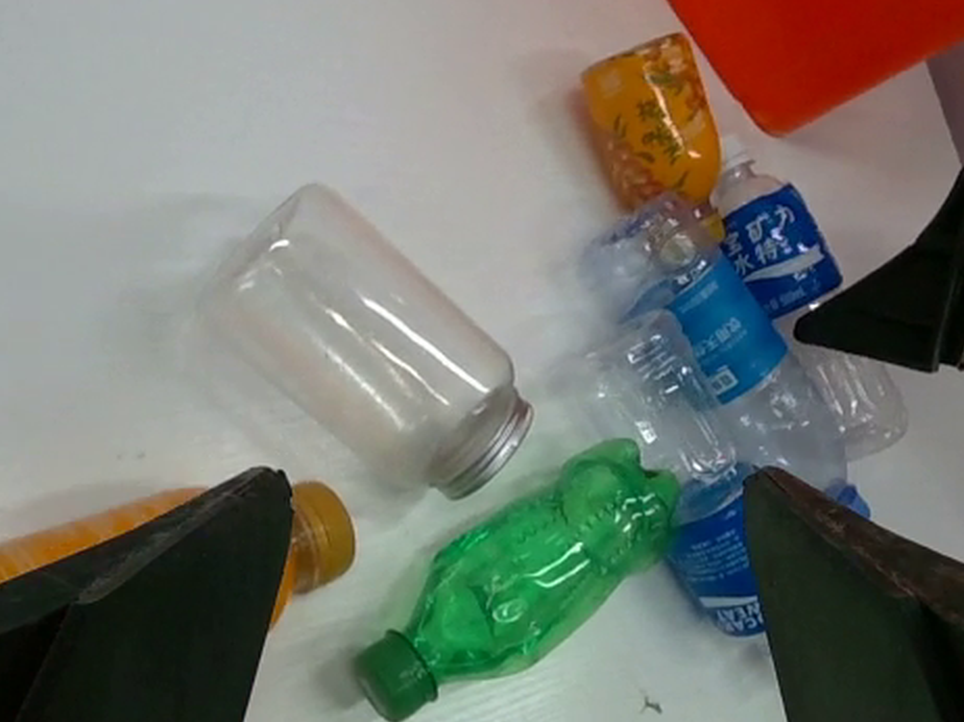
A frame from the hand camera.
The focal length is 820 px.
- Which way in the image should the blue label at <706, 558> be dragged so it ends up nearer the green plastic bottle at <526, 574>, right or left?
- Left.
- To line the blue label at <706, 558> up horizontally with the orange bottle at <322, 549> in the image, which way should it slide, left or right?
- Left.
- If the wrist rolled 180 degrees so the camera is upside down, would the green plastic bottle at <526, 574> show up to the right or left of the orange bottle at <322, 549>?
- Left.
